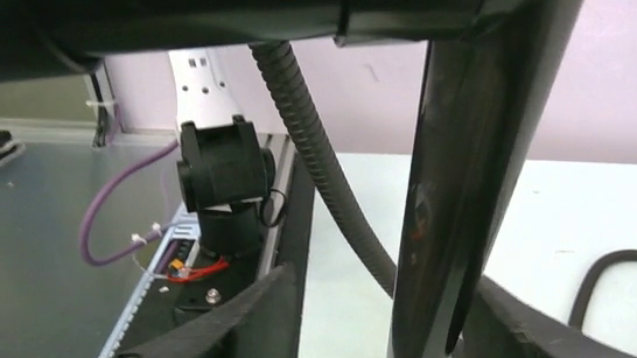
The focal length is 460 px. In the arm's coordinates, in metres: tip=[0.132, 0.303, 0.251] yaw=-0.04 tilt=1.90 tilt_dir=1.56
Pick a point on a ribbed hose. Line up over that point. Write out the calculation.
Ribbed hose: pixel (317, 152)
Spot straight below the gripper: below the picture
Offset right in the picture ≈ -0.024 m
Offset up in the picture ≈ 0.053 m
Picture right, in the arm's axes = (cos(yaw), sin(yaw)) = (cos(-0.04), sin(-0.04)) = (0.999, -0.040)
Picture up, in the arm's axes = (-sin(yaw), cos(yaw)) = (0.040, 0.999)
Move = offset right · picture right + offset up · picture up = -0.024 · (0.999, -0.040) + 0.053 · (0.040, 0.999) = (-0.022, 0.054) m
Target = tip + move = (0.132, 0.303) + (-0.022, 0.054) = (0.110, 0.357) m
Distance to move = √((-0.022)² + 0.054²) = 0.058 m
Lined up to begin with (within 0.02 m)? 0.058 ≥ 0.02, so no
